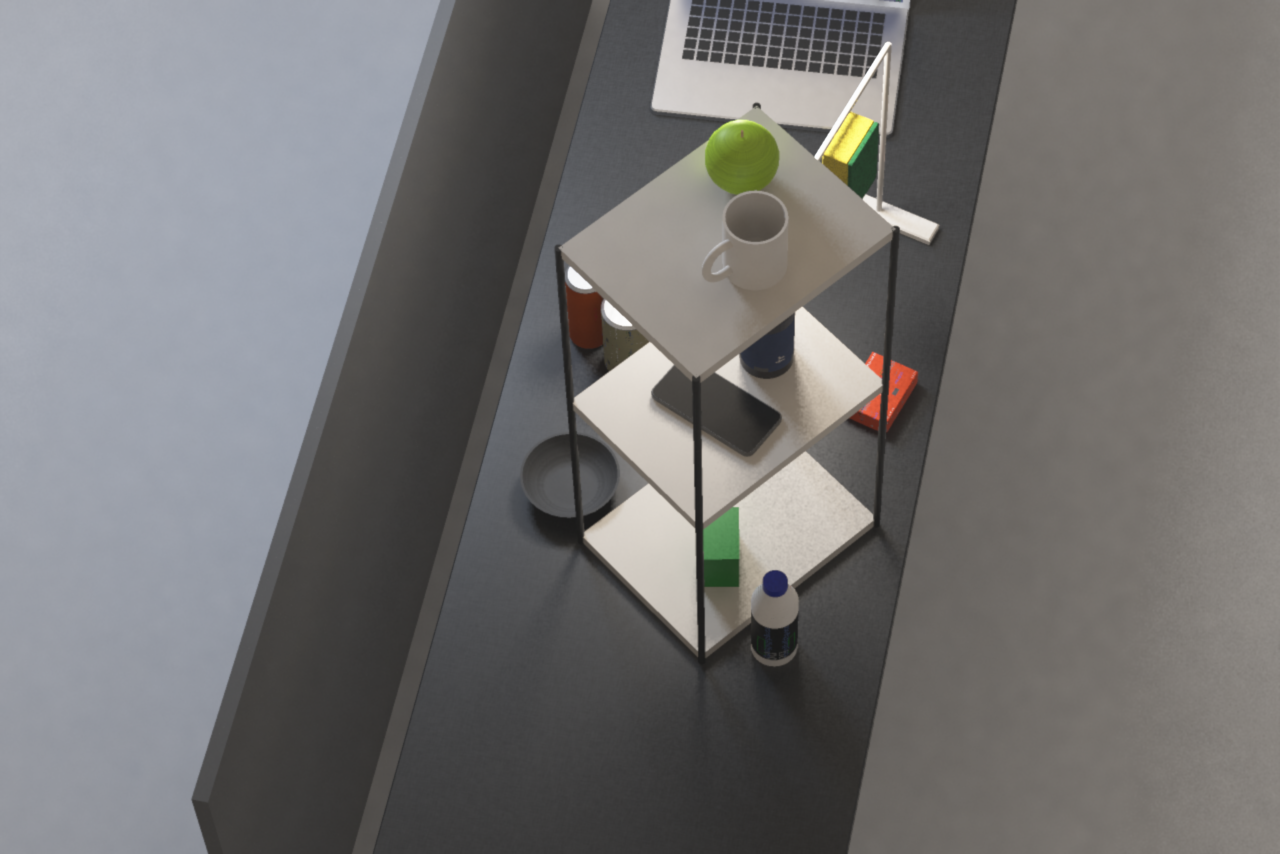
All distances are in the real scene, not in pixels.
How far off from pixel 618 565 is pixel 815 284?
0.655m

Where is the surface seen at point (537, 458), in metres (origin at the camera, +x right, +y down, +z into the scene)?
(-0.128, 0.039, 4.278)

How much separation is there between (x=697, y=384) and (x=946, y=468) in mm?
1564

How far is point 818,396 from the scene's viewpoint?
395.6cm

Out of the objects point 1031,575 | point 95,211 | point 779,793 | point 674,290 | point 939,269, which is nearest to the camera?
point 674,290

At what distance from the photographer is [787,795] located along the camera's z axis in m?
4.043

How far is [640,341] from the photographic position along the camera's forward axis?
4.285 meters

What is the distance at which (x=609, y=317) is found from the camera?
4.263 meters

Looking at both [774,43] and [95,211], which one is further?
[95,211]

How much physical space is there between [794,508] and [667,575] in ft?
0.599

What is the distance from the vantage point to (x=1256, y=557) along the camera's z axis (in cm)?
502.6

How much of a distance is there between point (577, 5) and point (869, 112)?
103.5 cm

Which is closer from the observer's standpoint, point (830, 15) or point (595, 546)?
point (595, 546)

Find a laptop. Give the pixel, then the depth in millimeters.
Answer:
(779,60), 4610 millimeters

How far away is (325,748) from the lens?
14.808ft

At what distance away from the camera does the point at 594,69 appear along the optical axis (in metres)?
4.625

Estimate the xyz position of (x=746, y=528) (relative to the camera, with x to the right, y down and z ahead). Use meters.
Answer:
(0.131, 0.125, 4.220)

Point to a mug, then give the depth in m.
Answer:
(751, 242), 3.595 m

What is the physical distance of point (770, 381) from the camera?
396.9 centimetres
